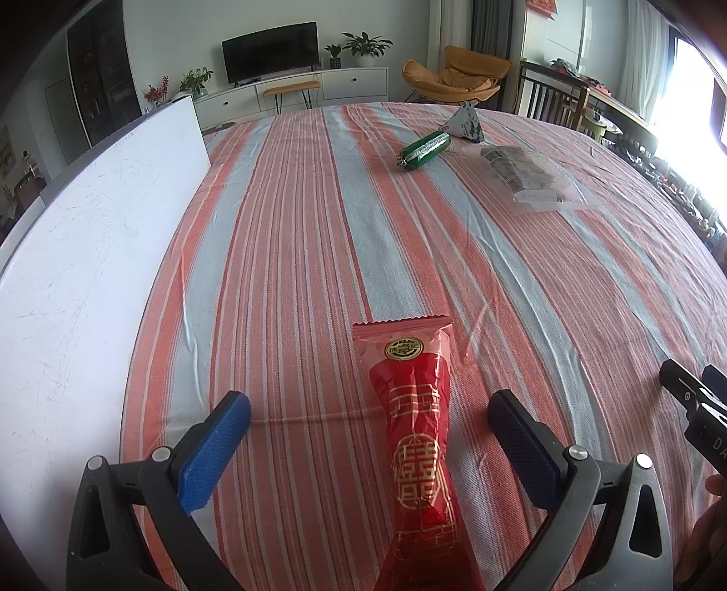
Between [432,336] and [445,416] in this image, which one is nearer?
[445,416]

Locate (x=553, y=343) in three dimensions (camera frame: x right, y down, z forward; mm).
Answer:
(98, 17, 124)

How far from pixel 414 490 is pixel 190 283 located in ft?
0.548

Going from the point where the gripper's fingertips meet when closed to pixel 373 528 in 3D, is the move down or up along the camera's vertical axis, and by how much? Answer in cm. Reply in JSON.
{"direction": "down", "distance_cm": 4.5}

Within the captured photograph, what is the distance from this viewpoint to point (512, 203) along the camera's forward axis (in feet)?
0.657

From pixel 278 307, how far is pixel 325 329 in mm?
30

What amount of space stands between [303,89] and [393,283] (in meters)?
2.469

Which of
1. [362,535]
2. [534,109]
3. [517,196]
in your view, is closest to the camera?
[362,535]

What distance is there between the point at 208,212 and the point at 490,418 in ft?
0.808

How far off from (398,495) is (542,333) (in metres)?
0.112

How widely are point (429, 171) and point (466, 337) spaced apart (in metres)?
0.171

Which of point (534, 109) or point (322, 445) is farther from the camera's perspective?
point (534, 109)

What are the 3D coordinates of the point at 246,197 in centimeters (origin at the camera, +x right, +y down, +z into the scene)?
(-10.4, -9.8, 20.9)

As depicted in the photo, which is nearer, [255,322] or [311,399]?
[311,399]

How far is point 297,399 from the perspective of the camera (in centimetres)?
11.2

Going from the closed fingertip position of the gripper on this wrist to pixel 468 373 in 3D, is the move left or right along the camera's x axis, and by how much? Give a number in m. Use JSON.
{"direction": "right", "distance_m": 0.045}

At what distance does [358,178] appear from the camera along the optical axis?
0.711 ft

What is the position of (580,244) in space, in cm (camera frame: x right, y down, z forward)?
(17.2, -5.5, 17.3)

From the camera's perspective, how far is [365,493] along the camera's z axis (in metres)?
0.090

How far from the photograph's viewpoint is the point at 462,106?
26.2 cm

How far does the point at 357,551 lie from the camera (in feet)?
0.248

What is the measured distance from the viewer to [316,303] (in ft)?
0.464

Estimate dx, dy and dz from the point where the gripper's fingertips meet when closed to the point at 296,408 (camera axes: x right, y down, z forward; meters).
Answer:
(-0.029, 0.006, -0.021)

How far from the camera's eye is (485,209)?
0.192 metres

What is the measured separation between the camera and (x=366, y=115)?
0.345 meters

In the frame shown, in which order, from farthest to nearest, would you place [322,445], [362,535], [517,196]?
[517,196] → [322,445] → [362,535]

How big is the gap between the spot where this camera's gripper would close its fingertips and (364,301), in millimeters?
42
